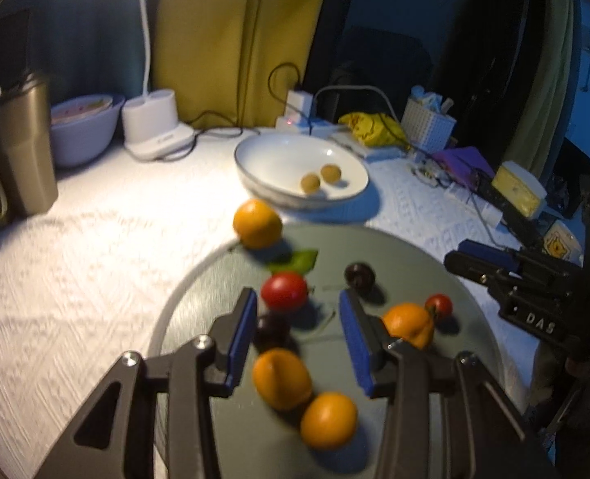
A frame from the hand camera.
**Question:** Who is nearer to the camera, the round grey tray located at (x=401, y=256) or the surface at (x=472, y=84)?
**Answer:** the round grey tray located at (x=401, y=256)

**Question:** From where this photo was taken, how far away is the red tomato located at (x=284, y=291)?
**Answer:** 6.7 inches

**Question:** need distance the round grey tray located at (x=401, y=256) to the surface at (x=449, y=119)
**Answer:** 16.7 inches

